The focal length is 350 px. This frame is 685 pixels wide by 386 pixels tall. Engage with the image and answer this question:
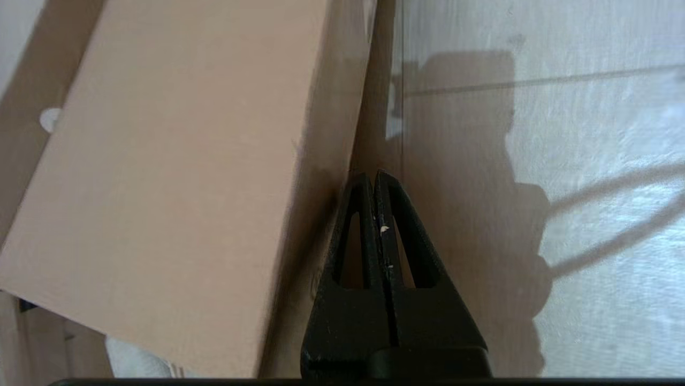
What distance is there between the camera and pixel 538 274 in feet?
0.542

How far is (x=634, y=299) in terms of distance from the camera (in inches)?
5.84

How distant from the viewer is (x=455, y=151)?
180mm

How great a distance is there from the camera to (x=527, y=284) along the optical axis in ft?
0.550

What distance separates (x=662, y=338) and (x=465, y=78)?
144mm

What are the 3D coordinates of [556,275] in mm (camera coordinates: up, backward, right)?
(-38, -162, 100)

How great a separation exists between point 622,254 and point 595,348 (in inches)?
1.76

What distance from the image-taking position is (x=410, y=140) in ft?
0.619

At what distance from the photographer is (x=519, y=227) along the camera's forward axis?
0.551 feet

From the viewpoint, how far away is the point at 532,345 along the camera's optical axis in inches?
6.57

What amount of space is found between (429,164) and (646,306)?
112 millimetres

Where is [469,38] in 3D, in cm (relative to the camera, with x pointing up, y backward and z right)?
(7.9, -17.3, 6.3)

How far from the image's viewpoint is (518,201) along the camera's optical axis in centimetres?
16.7

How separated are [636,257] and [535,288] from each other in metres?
0.043
